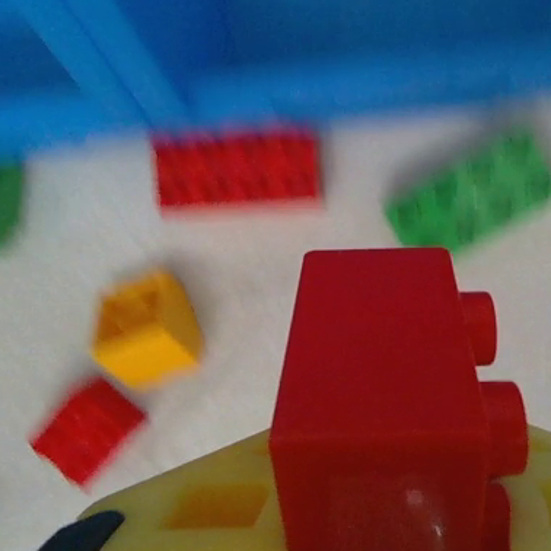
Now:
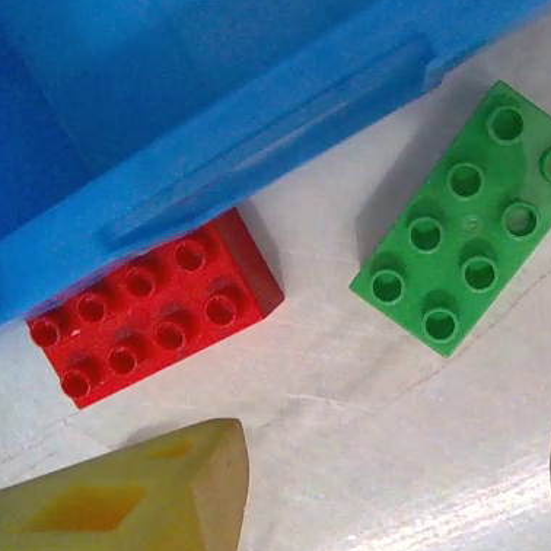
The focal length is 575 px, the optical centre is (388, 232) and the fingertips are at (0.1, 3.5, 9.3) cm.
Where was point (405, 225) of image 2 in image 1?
[432, 189]
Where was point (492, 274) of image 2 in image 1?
[472, 238]
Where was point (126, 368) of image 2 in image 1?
[209, 197]
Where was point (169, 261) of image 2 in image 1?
[272, 144]
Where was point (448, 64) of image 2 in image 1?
[507, 98]
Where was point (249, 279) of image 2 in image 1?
[316, 179]
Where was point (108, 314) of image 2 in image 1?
[215, 160]
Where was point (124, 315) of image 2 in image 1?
[225, 165]
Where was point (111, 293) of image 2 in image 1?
[222, 149]
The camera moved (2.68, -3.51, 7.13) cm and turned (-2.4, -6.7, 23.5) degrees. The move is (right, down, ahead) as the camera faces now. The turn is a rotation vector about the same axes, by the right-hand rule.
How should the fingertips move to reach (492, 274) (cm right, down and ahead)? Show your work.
Match in image 1: (472, 238)
Lens distortion: small
With the camera's turn undone = (472, 238) rotated by (2.4, 6.7, -23.5) degrees = (531, 166)
Disparity in y = 166 - 274 = -108 px
Pixels from centre = 166 - 232 = -66 px
Depth = (focal length · move down - pixels from centre · move ahead) / disparity = (575 · (-3.51) - (-66) · 7.13) / (-108) = (-2018.25 - (-470.58)) / (-108) = -1547.67 / (-108) = 14.3 cm
Right of the camera = (x - centre x) · depth / focal length = (492 - 388) · 14.3 / 575 = 2.6 cm
Down from the camera = (y - centre y) · depth / focal length = (274 - 232) · 14.3 / 575 = 1.0 cm
From the fingertips = (right, down, depth) - fingertips = (2.6, 1.0, 14.3) - (0.1, 3.5, 9.3) = (2.5, -2.5, 5.0) cm
Is that point where the fingertips would close? no
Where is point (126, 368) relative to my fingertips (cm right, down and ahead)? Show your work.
Match in image 1: (209, 197)
Lens distortion: small
With the camera's turn undone = (209, 197) rotated by (2.4, 6.7, -23.5) degrees = (275, 234)
Disparity in x = 275 - 126 = 149 px
Pixels from centre = 275 - 388 = -113 px
Depth = (focal length · move right - pixels from centre · move ahead) / disparity = (575 · 2.68 - (-113) · 7.13) / 149 = (1541 - (-805.69)) / 149 = 2346.69 / 149 = 15.7 cm
Right of the camera = (x - centre x) · depth / focal length = (126 - 388) · 15.7 / 575 = -7.2 cm
Down from the camera = (y - centre y) · depth / focal length = (368 - 232) · 15.7 / 575 = 3.7 cm
From the fingertips = (right, down, depth) - fingertips = (-7.2, 3.7, 15.7) - (0.1, 3.5, 9.3) = (-7.3, 0.2, 6.4) cm
Is that point where the fingertips would close? no
